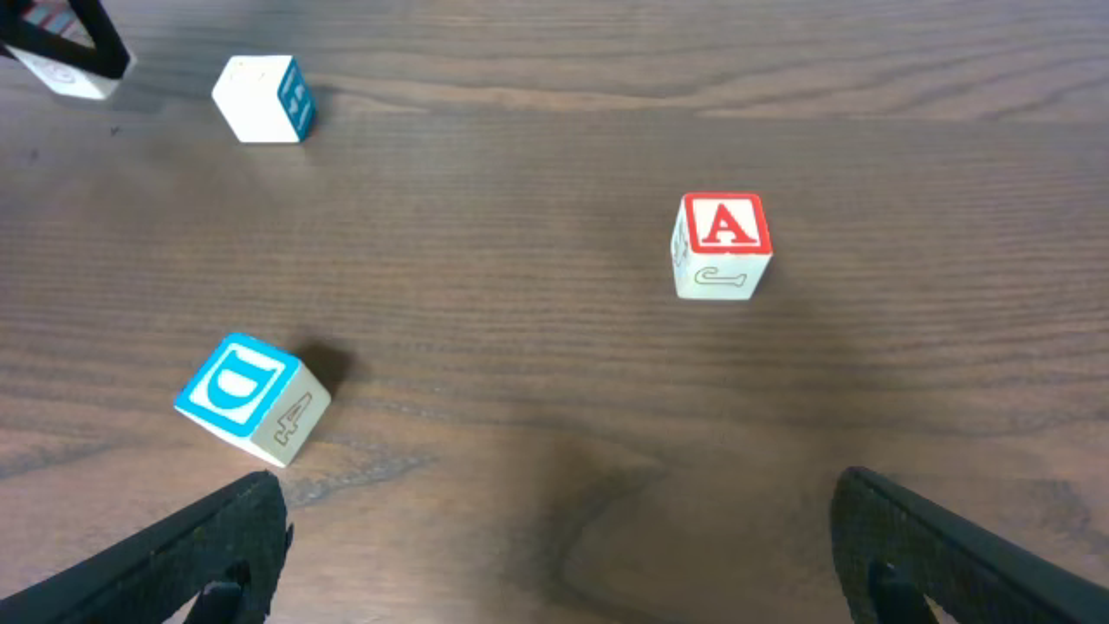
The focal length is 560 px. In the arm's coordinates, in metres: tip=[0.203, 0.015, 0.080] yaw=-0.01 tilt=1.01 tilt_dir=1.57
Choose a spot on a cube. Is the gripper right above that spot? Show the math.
Cube: pixel (260, 92)
Spot straight below the gripper: (557, 589)
Error right in the picture ≈ -0.133 m
Error up in the picture ≈ 0.197 m
Picture right, in the arm's axes = (cos(yaw), sin(yaw)) = (cos(-0.01), sin(-0.01)) = (1.000, -0.010)
Picture up, in the arm's axes = (-sin(yaw), cos(yaw)) = (0.010, 1.000)
Move = error right × picture right + error up × picture up = -0.133 × (1.000, -0.010) + 0.197 × (0.010, 1.000) = (-0.131, 0.198) m
Goal = tip + move = (0.203, 0.015) + (-0.131, 0.198) = (0.072, 0.213) m
Length of the move = √((-0.131)² + 0.198²) = 0.237 m
Lined up (within 0.02 m)? 0.237 ≥ 0.02, so no
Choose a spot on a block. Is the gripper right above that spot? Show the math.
Block: pixel (255, 399)
Spot straight below the gripper: (557, 589)
Error right in the picture ≈ -0.093 m
Error up in the picture ≈ 0.048 m
Picture right, in the arm's axes = (cos(yaw), sin(yaw)) = (cos(-0.01), sin(-0.01)) = (1.000, -0.010)
Picture up, in the arm's axes = (-sin(yaw), cos(yaw)) = (0.010, 1.000)
Move = error right × picture right + error up × picture up = -0.093 × (1.000, -0.010) + 0.048 × (0.010, 1.000) = (-0.093, 0.049) m
Goal = tip + move = (0.203, 0.015) + (-0.093, 0.049) = (0.110, 0.064) m
Length of the move = √((-0.093)² + 0.049²) = 0.105 m
Lined up (within 0.02 m)? 0.105 ≥ 0.02, so no
